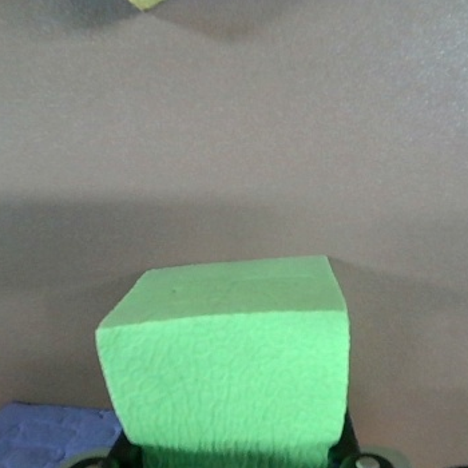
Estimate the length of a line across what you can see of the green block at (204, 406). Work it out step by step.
Real size ≈ 5.5 cm
Edge pixels: (117, 413), (345, 396)
Apparent size = √((345 − 117)² + (413 − 396)²) = 229 px
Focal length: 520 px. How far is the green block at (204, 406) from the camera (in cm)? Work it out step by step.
Distance from the camera = focal length × real size / apparent size = 520 × 5.5 / 229 = 12.5 cm
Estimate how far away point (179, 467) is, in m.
0.128
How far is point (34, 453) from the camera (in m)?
0.160
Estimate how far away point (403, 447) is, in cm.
18.7
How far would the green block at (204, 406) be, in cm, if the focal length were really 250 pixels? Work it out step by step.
Distance from the camera = focal length × real size / apparent size = 250 × 5.5 / 229 = 6.0 cm
